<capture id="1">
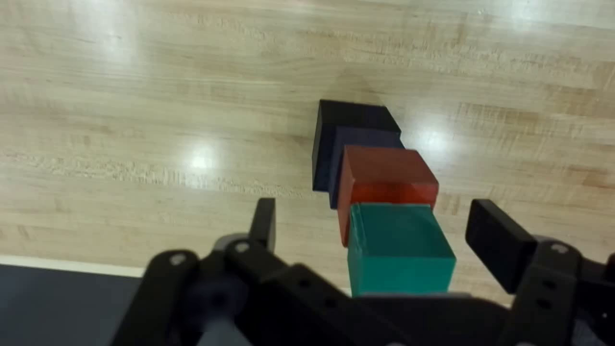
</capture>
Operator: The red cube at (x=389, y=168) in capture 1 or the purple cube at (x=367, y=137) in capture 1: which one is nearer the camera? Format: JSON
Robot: {"answer": "red cube"}
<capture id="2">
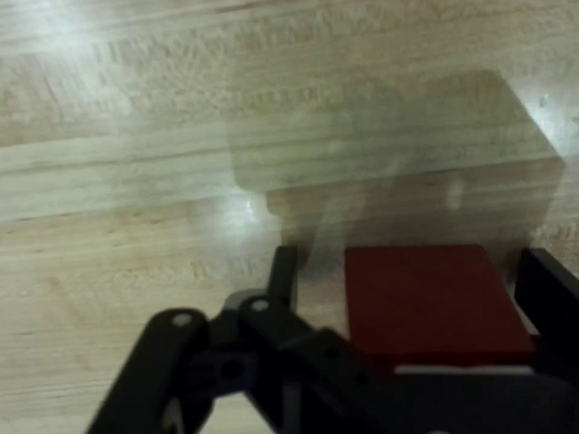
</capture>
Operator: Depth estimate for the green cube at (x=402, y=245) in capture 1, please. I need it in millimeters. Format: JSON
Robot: {"answer_mm": 171}
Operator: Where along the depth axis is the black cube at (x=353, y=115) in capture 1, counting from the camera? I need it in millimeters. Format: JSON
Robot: {"answer_mm": 311}
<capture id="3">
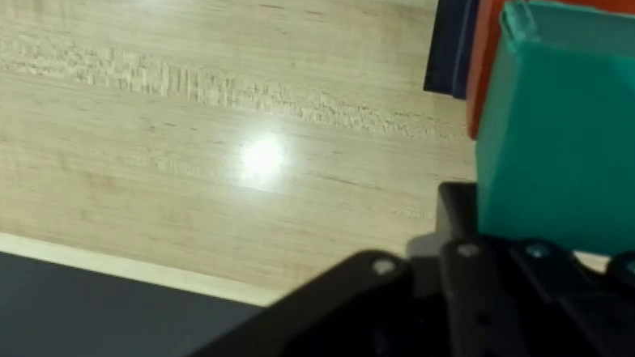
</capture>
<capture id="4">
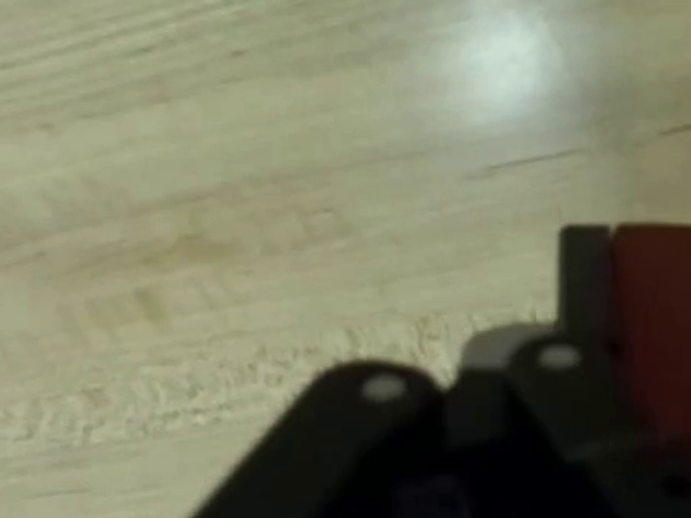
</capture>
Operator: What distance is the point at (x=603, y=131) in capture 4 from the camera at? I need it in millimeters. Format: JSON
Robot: {"answer_mm": 237}
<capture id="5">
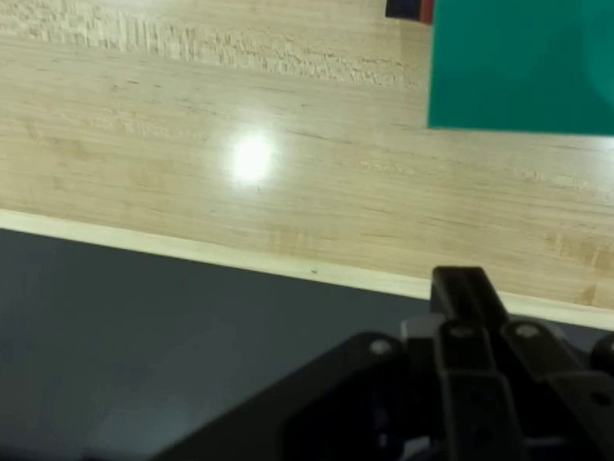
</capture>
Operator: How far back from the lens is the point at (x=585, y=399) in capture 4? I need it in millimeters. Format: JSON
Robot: {"answer_mm": 114}
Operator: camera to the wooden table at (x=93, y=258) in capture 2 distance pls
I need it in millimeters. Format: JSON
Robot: {"answer_mm": 169}
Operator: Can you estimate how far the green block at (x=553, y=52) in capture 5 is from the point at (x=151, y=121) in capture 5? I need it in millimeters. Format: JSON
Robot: {"answer_mm": 315}
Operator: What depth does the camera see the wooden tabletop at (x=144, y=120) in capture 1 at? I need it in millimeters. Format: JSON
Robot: {"answer_mm": 361}
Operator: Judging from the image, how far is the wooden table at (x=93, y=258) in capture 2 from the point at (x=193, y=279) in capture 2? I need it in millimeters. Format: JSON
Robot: {"answer_mm": 36}
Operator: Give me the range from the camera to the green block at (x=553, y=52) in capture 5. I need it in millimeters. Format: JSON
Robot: {"answer_mm": 104}
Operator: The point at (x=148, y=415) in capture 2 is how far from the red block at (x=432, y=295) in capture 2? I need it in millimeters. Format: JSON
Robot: {"answer_mm": 86}
